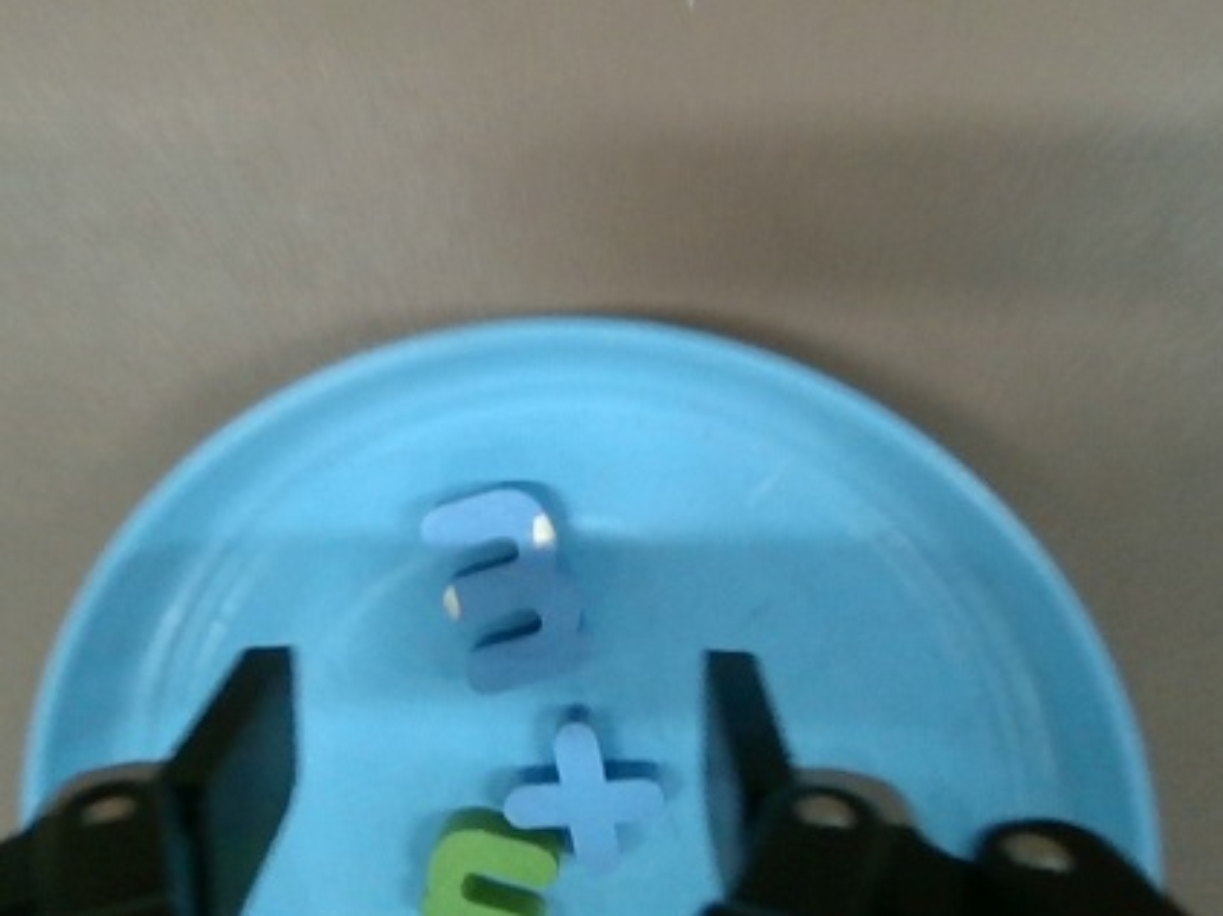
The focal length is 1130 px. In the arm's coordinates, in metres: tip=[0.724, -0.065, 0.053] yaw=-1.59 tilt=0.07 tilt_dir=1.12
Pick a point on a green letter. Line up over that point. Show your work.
Green letter: pixel (491, 888)
Where the gripper would land: (525, 643)
Offset right in the picture ≈ -0.008 m
Offset up in the picture ≈ -0.051 m
Picture right, in the arm's axes = (cos(yaw), sin(yaw)) = (cos(-1.59), sin(-1.59)) = (-0.019, -1.000)
Picture up, in the arm's axes = (-sin(yaw), cos(yaw)) = (1.000, -0.019)
Move = offset right · picture right + offset up · picture up = -0.008 · (-0.019, -1.000) + (-0.051) · (1.000, -0.019) = (-0.051, 0.009) m
New position = tip + move = (0.724, -0.065) + (-0.051, 0.009) = (0.673, -0.056) m
Distance to move = √((-0.051)² + 0.009²) = 0.052 m
Lined up before the move (within 0.02 m)? 0.052 ≥ 0.02, so no
